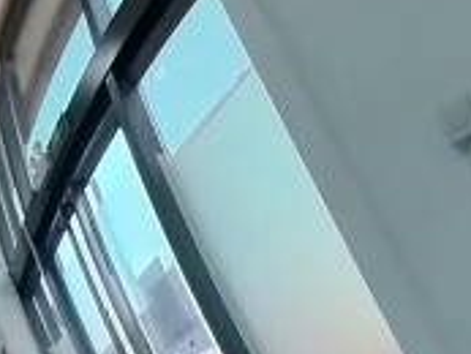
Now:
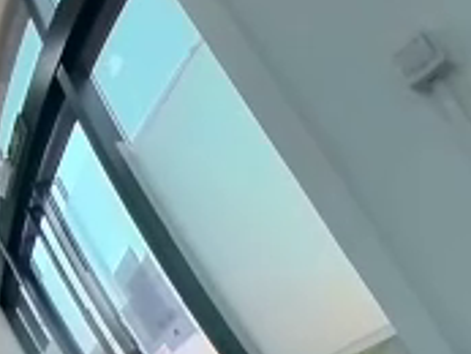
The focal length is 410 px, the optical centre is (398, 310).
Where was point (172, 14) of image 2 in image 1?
[226, 38]
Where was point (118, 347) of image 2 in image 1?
[131, 350]
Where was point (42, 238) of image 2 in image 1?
[69, 234]
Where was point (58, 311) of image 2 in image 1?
[76, 308]
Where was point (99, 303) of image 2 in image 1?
[118, 305]
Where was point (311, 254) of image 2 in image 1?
[334, 285]
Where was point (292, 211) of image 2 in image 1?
[321, 242]
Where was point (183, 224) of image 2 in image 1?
[213, 241]
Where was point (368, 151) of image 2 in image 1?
[404, 199]
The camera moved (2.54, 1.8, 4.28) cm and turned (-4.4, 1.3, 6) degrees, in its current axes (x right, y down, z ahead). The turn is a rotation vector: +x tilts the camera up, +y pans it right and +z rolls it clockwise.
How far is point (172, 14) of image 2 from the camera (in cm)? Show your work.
In image 1: (226, 38)
Lens distortion: too large to triangulate
Depth ≈ 117.5 cm
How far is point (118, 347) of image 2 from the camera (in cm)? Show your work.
In image 1: (131, 350)
Lens distortion: too large to triangulate
Depth ≈ 200.4 cm
